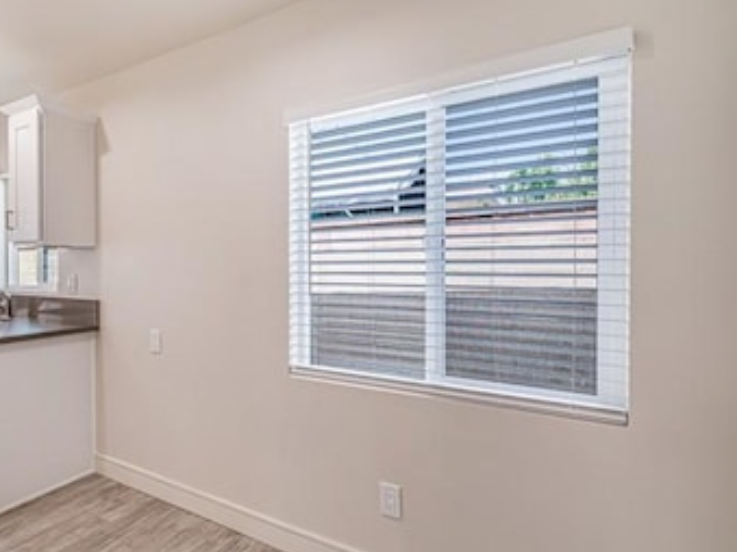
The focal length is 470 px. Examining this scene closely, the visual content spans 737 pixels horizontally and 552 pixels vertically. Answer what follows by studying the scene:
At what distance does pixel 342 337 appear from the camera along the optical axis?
194 centimetres

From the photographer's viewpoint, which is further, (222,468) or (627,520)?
(222,468)

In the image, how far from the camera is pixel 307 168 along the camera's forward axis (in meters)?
1.97

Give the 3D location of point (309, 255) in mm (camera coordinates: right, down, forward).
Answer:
(-280, -93, 1991)

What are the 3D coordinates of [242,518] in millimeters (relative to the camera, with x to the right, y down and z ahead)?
(-614, 1125, 2124)

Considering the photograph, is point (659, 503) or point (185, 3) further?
point (185, 3)

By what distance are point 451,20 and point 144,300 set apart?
1.97 meters

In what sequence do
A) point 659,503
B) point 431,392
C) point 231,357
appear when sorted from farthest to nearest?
point 231,357, point 431,392, point 659,503

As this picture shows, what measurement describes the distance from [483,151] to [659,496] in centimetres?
116

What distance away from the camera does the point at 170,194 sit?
229 centimetres

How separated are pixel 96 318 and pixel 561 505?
8.20 feet

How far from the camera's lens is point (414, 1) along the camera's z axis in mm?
1748

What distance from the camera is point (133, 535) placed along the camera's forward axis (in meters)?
2.03

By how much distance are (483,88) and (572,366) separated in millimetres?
962

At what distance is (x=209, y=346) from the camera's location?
219cm

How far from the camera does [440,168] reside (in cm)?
174

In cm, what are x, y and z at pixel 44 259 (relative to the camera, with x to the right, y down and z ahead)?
(-226, -12, 292)

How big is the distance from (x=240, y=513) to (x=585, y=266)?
1.80 meters

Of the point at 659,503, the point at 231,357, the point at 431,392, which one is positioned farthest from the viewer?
the point at 231,357

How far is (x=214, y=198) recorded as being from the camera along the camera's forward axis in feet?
7.05

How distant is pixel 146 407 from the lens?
2.41 metres

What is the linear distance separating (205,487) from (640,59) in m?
2.44
